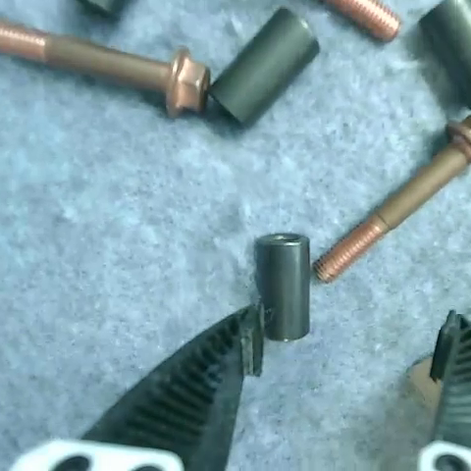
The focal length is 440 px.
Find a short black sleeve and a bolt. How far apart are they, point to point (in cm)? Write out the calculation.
Short black sleeve: at (284, 285), depth ≈ 14.7 cm
Bolt: at (411, 191), depth ≈ 15.2 cm
Offset across the image ≈ 5.4 cm
Depth offset = 15.2 − 14.7 = 0.5 cm
Total distance = √(offset across the image² + depth offset²) = √(5.4² + 0.5²) = 5.4 cm
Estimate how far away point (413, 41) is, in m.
0.148
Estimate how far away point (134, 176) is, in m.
0.147
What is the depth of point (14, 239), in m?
0.148
